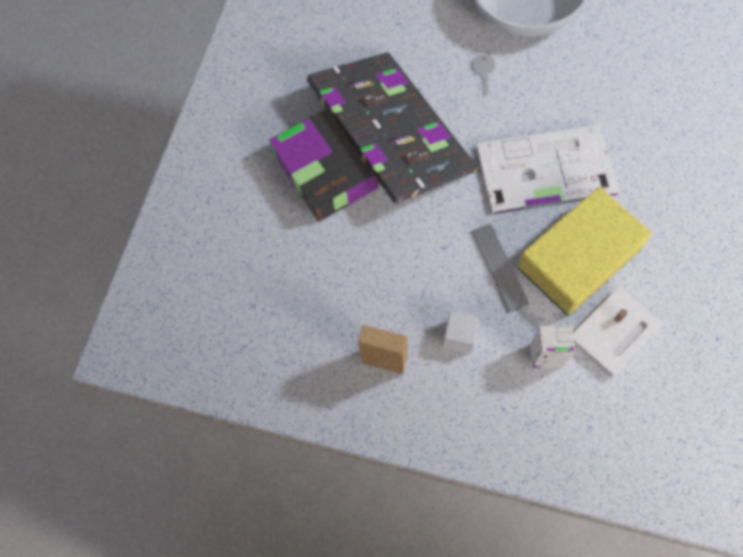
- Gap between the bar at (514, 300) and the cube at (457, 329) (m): 0.034
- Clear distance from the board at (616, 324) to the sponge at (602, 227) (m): 0.012
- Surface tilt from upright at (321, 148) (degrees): 90
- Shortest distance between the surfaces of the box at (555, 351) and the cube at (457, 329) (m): 0.052
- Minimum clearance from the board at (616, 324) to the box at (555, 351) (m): 0.007
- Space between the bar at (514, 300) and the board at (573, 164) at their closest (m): 0.011
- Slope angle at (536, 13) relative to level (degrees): 0
